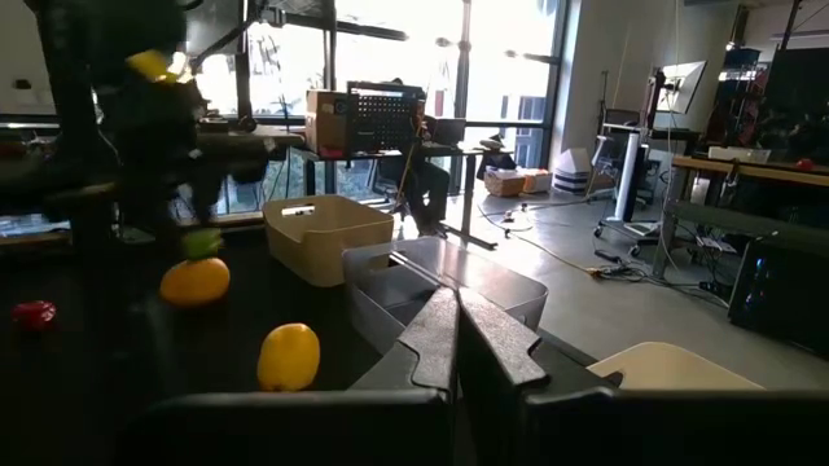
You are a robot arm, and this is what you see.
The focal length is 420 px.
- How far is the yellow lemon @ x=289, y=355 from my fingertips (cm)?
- 28.1 cm
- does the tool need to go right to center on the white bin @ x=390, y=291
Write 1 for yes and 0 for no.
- 0
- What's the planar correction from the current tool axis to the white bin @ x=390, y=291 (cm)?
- left 4.9 cm, then down 19.0 cm
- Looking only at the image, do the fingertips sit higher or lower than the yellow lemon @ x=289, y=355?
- higher
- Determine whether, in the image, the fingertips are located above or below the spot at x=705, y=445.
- above
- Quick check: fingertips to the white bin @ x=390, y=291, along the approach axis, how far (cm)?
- 36.1 cm
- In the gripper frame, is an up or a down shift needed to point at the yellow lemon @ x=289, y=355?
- down
